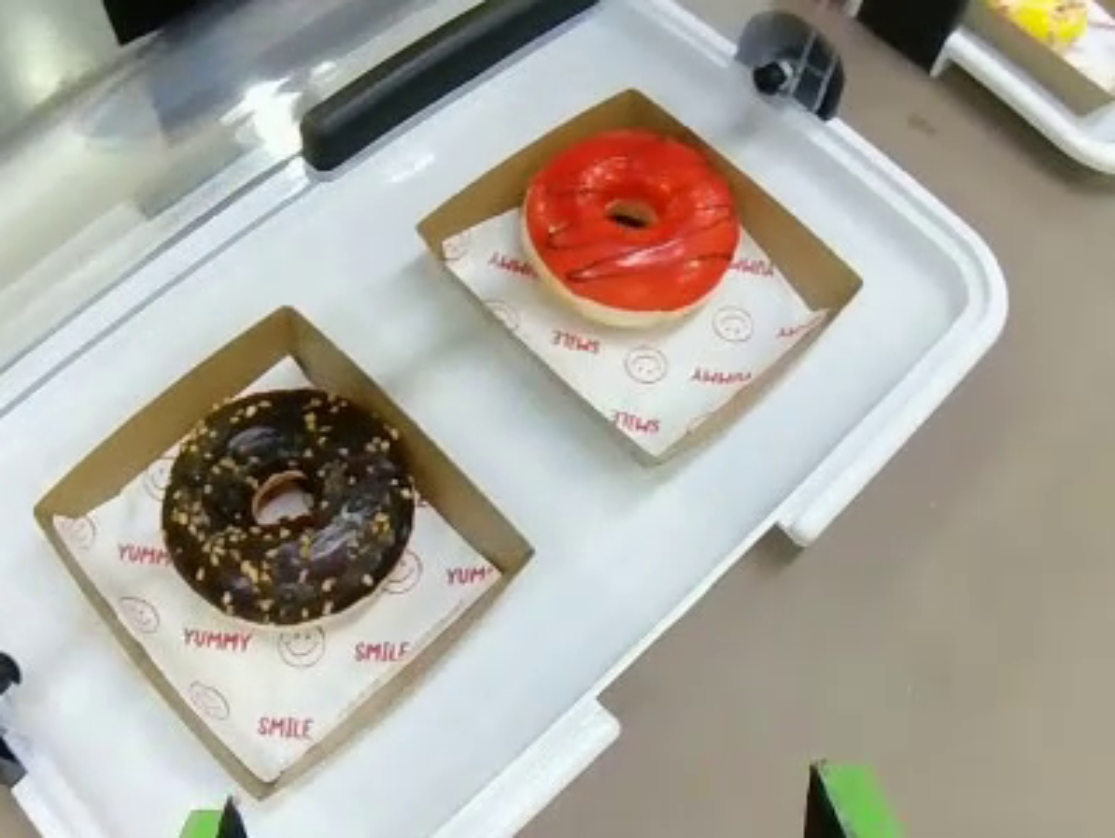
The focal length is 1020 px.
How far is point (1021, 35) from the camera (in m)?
0.476
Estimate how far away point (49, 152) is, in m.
0.250
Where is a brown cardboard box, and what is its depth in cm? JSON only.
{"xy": [284, 332], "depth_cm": 39.5}
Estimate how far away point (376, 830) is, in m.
0.346
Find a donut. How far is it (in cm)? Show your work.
Location: (289, 570)
Endpoints: (163, 508), (413, 508)
Span in pixels = 413 - 163 = 250 px
True span ≈ 9.2 cm
Distance from the camera = focal length × true span / span in pixels = 1020 × 9.2 / 250 = 37.5 cm
